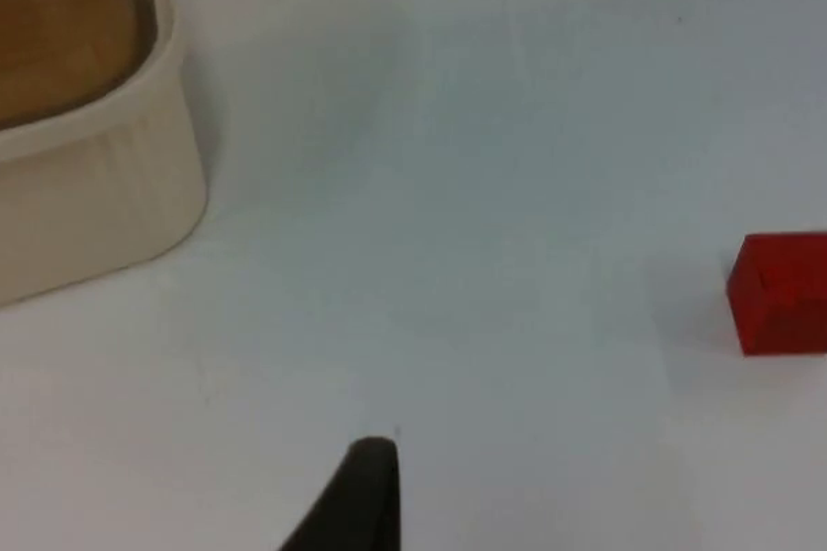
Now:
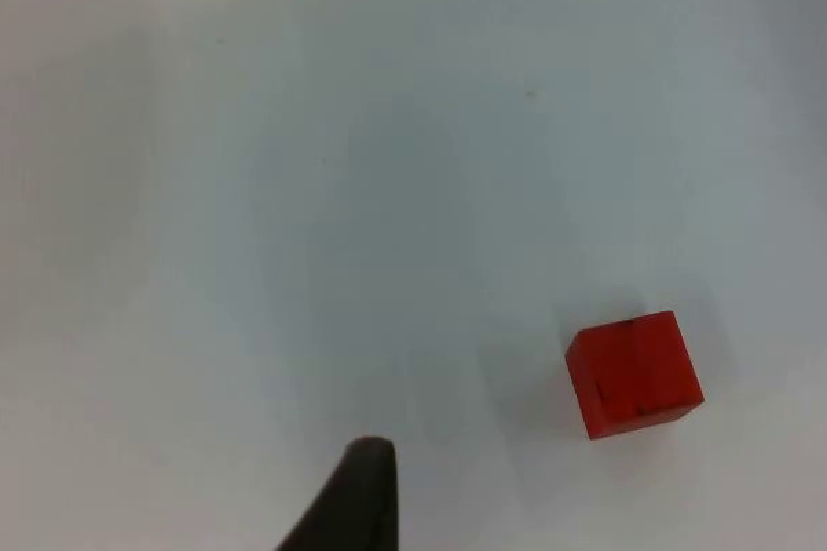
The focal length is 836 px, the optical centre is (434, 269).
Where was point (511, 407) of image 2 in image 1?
[669, 317]
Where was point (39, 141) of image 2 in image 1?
[301, 80]
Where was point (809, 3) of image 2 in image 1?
out of view
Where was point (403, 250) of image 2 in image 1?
[585, 190]
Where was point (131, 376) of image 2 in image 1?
[338, 241]
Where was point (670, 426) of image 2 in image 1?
[825, 357]
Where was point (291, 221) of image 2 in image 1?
[491, 157]
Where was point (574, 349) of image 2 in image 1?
[738, 264]
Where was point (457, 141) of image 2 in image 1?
[644, 123]
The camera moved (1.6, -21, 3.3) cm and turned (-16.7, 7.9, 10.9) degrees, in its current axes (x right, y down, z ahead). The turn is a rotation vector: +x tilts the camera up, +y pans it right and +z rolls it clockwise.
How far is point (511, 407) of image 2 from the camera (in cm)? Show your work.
Match in image 1: (669, 317)
Lens distortion: small
With the camera's turn undone = (669, 317) rotated by (16.7, -7.9, -10.9) degrees = (535, 38)
Parallax in y = 38 - 407 = -369 px
Pixels from centre = 38 - 269 = -231 px
Depth = (focal length × move down - pixels from centre × move ahead) / parallax = (836 × (-21) - (-231) × 3.3) / (-369) = (-17556 - (-762.3)) / (-369) = -16793.7 / (-369) = 45.5 cm
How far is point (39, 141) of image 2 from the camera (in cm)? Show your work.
Match in image 1: (301, 80)
Lens distortion: small
With the camera's turn undone = (301, 80) rotated by (16.7, -7.9, -10.9) degrees = (91, -168)
Parallax in y = -168 - 141 = -309 px
Pixels from centre = -168 - 269 = -437 px
Depth = (focal length × move down - pixels from centre × move ahead) / parallax = (836 × (-21) - (-437) × 3.3) / (-309) = (-17556 - (-1442.1)) / (-309) = -16113.9 / (-309) = 52.1 cm
